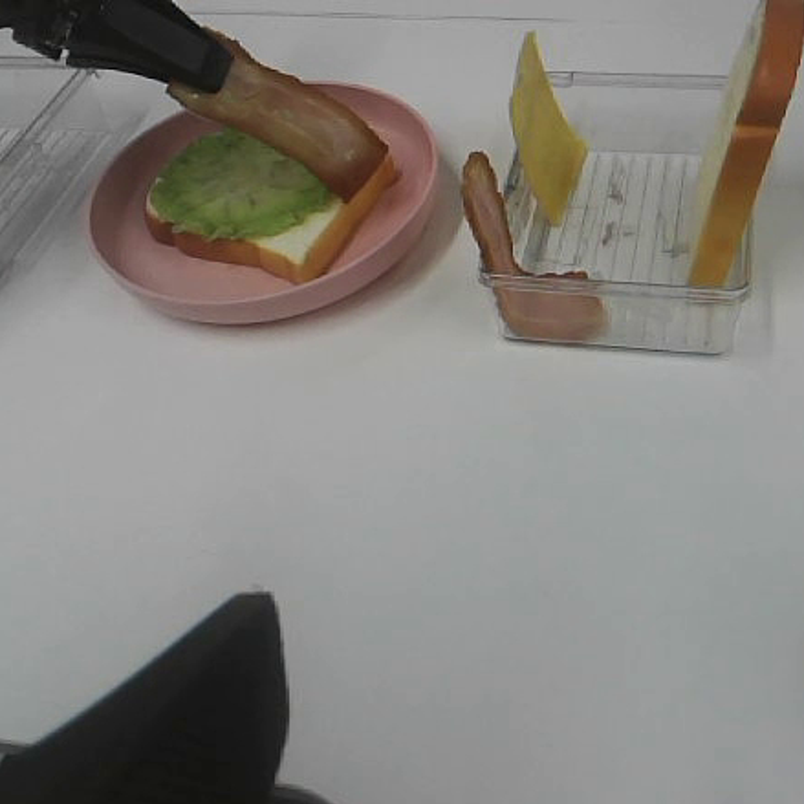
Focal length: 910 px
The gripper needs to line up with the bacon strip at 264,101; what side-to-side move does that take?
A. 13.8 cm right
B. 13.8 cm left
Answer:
B. 13.8 cm left
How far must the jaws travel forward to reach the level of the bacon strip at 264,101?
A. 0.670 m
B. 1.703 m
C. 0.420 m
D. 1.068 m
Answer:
C. 0.420 m
